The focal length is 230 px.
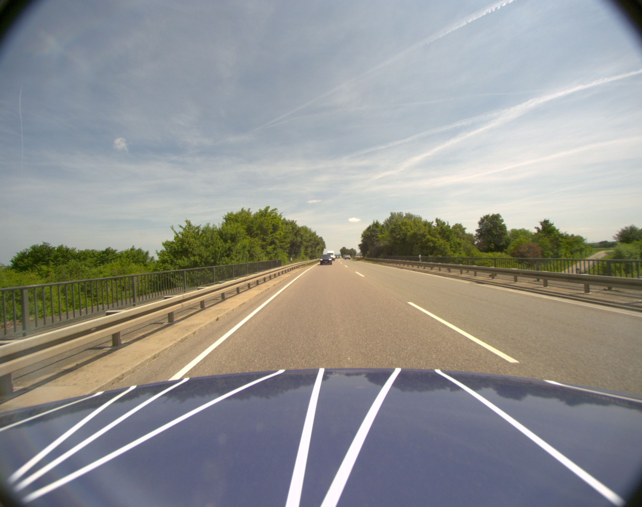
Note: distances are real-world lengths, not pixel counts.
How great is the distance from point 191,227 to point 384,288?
1775 cm

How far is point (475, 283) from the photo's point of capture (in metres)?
11.3

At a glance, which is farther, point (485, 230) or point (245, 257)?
point (485, 230)

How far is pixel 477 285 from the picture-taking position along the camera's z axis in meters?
11.0

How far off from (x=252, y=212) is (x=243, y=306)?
25159 millimetres

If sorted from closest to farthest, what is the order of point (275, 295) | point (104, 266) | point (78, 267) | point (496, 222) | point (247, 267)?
1. point (275, 295)
2. point (247, 267)
3. point (78, 267)
4. point (104, 266)
5. point (496, 222)

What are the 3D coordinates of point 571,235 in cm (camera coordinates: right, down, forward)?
(7197, -585, 6509)

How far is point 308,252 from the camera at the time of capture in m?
51.4

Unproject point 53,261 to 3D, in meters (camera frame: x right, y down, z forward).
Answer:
(-31.22, 0.62, 26.20)

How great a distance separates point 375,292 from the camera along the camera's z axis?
365 inches

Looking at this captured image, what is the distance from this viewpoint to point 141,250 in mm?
35650

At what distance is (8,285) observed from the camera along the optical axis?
796 inches

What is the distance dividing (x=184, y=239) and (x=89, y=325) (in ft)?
45.4

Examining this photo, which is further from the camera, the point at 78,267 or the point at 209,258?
the point at 78,267

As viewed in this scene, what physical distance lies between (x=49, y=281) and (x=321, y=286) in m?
30.3

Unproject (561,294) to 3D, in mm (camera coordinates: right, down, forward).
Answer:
(8178, 1331, 7707)

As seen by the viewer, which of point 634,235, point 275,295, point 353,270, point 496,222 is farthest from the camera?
point 634,235

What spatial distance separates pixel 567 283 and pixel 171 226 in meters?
24.0

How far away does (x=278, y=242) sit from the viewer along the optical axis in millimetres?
29568

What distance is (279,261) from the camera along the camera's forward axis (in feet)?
88.0

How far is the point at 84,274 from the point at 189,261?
1789 cm

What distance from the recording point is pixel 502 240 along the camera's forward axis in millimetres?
57621

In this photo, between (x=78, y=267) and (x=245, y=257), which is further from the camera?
(x=78, y=267)
